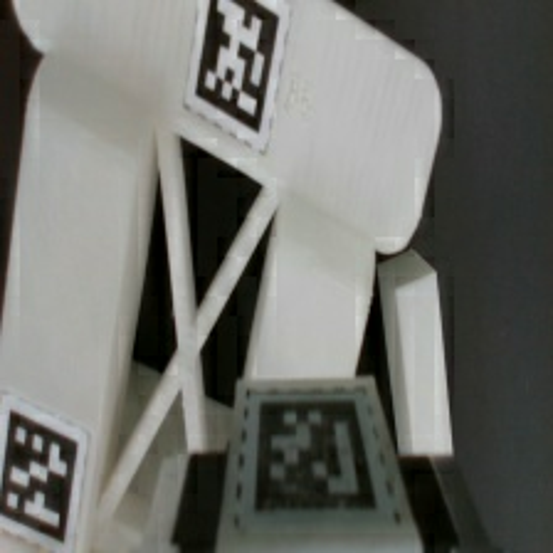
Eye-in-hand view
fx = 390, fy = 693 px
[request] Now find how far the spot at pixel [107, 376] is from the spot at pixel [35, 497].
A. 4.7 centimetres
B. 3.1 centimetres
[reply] B. 3.1 centimetres
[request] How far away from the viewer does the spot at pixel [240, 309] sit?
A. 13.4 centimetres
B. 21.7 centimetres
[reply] B. 21.7 centimetres
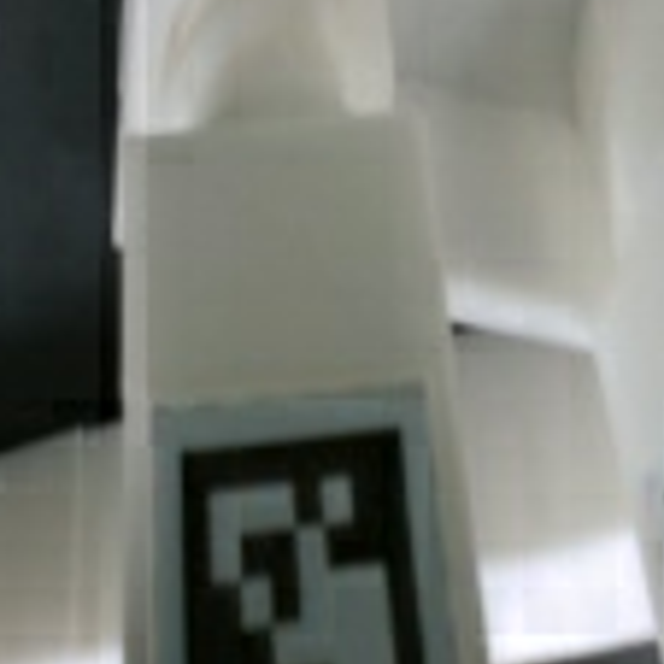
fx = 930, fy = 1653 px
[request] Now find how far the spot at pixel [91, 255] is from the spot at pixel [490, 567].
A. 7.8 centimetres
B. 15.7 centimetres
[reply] A. 7.8 centimetres
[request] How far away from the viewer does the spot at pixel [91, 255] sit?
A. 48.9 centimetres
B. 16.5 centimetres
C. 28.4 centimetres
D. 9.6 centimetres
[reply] B. 16.5 centimetres
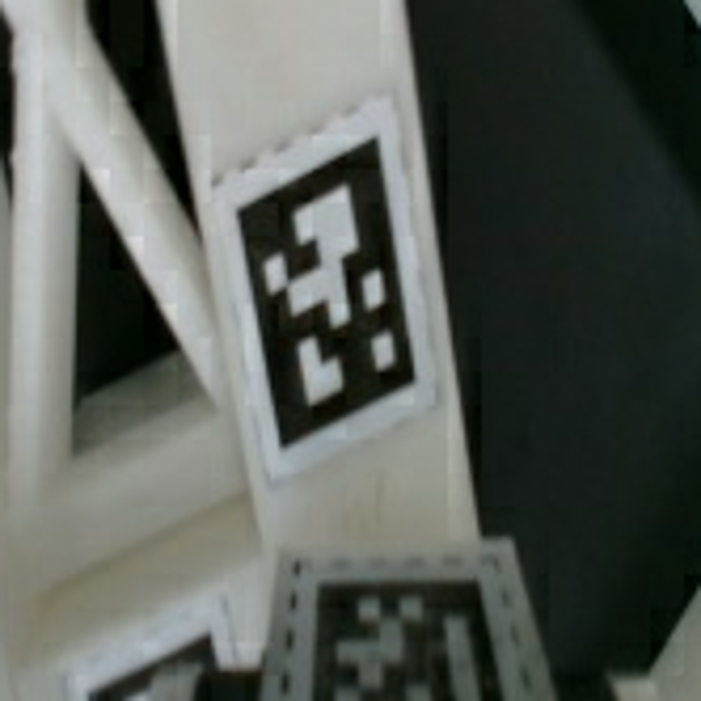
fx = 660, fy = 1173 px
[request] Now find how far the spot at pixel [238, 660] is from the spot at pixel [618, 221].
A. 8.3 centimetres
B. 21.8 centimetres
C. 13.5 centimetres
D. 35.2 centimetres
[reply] C. 13.5 centimetres
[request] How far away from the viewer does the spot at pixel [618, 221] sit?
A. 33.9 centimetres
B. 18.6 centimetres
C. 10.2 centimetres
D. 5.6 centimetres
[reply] B. 18.6 centimetres
